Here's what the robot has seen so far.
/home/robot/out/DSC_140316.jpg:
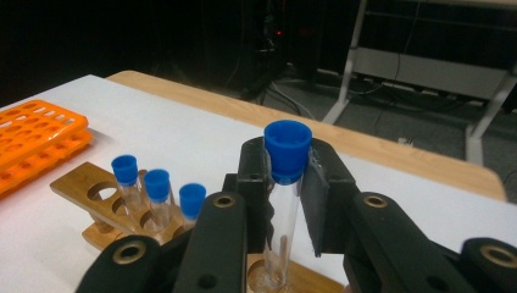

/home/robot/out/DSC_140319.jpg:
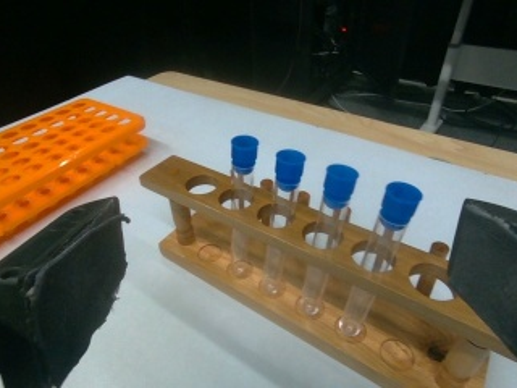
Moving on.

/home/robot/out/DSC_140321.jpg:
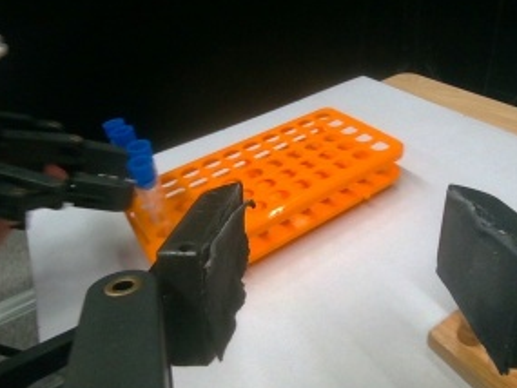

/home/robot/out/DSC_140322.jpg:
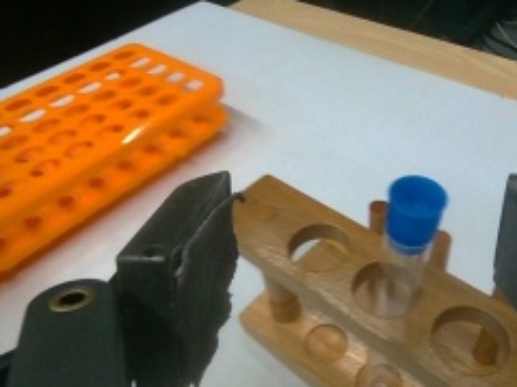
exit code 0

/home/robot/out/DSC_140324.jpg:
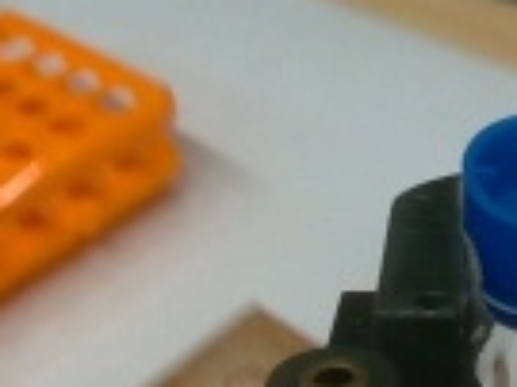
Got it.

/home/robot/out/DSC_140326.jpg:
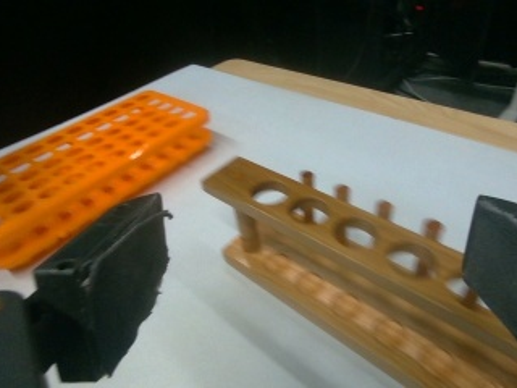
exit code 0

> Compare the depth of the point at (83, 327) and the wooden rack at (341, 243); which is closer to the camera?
point at (83, 327)
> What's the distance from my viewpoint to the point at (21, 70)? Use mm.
960
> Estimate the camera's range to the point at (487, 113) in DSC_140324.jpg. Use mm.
385
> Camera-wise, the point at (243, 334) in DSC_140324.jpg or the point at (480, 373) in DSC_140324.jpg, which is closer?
point at (480, 373) in DSC_140324.jpg
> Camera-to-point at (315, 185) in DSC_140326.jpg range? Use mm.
345
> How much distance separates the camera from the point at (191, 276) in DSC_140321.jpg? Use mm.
72
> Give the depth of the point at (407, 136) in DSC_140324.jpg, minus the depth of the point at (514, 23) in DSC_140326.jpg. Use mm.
-1282
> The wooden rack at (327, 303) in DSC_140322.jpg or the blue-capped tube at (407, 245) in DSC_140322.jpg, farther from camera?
wooden rack
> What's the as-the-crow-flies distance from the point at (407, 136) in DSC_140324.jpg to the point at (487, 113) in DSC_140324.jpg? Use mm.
42
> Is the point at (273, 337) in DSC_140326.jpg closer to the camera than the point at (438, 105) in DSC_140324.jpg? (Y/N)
Y
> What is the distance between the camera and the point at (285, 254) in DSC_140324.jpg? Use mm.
330
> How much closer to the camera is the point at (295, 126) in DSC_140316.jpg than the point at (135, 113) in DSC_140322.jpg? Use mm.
257
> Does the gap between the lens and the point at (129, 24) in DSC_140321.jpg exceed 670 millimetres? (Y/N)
Y
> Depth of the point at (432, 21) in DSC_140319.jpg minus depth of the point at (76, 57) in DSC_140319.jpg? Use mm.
646
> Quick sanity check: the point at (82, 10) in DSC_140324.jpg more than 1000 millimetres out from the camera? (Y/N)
N
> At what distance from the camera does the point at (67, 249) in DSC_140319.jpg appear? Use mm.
64
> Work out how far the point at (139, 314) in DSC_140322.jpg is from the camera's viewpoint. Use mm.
74
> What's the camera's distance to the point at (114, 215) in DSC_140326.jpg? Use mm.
82
